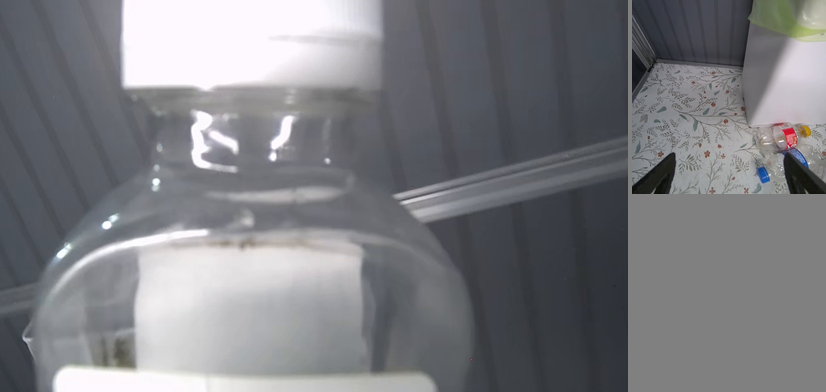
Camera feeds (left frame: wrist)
need distance the point at <407, 151> to the point at <27, 142>
(a) 224.2 centimetres
(b) 46.4 centimetres
(c) 102.0 centimetres
(d) 492.9 centimetres
Answer: (b)
the point at <435, 8> vs the point at <552, 239>, which is further away
(a) the point at <435, 8>
(b) the point at <552, 239>
Answer: (b)
what's the real distance the point at <552, 239> to the point at <568, 263>
(a) 7.5 centimetres
(b) 3.4 centimetres
Answer: (b)
From the camera, how far is the point at <568, 263>?
(a) 32.7 centimetres
(b) 13.4 centimetres
(c) 20.9 centimetres
(d) 51.2 centimetres
Answer: (d)
If you stretched a string from the point at <581, 374> straight to the point at <75, 182>, how long would it be?
(a) 67.2 centimetres
(b) 300.8 centimetres
(c) 142.1 centimetres
Answer: (a)
Estimate the distance from the camera to the point at <407, 151>.
(a) 75.6 centimetres
(b) 47.1 centimetres
(c) 18.3 centimetres
(d) 29.4 centimetres
Answer: (b)
Is it the case that the point at <27, 142> lies farther from the camera than the point at <581, 374>?
(a) Yes
(b) No
Answer: (b)
